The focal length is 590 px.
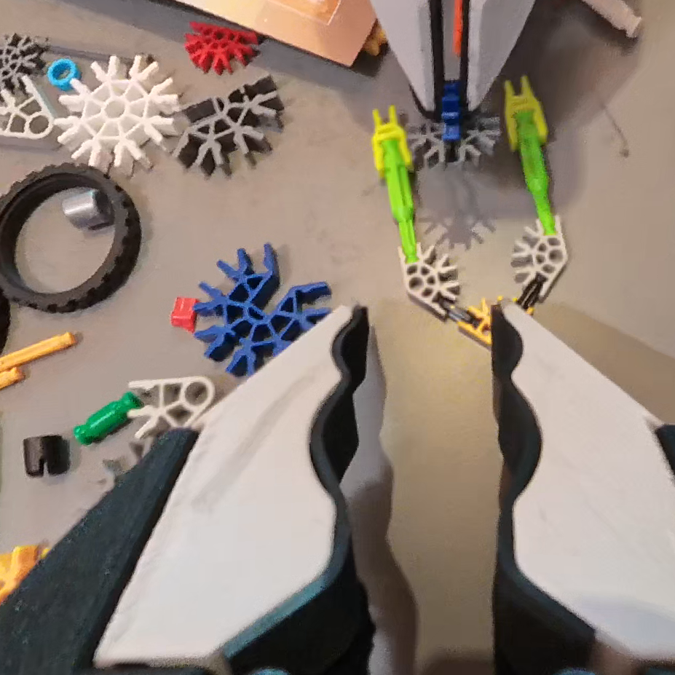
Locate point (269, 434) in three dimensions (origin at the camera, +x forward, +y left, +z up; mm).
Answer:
(95, 10, -16)

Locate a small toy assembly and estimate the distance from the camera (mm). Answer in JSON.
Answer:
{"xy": [539, 254], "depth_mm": 152}

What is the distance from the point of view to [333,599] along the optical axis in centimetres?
7.0

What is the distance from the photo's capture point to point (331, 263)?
169mm

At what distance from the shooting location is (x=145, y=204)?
18.9cm

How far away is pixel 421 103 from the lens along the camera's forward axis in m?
0.138

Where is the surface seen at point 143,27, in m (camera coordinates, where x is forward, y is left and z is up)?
(0.207, 0.059, 0.099)

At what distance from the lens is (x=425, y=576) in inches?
5.50

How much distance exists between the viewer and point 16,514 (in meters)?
0.171

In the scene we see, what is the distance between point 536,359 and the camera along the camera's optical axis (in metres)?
0.105

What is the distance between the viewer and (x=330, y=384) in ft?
0.342

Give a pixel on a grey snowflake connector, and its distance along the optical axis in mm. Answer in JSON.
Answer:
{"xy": [452, 143], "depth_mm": 136}

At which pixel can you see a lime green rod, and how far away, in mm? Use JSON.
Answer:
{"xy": [529, 156], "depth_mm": 156}
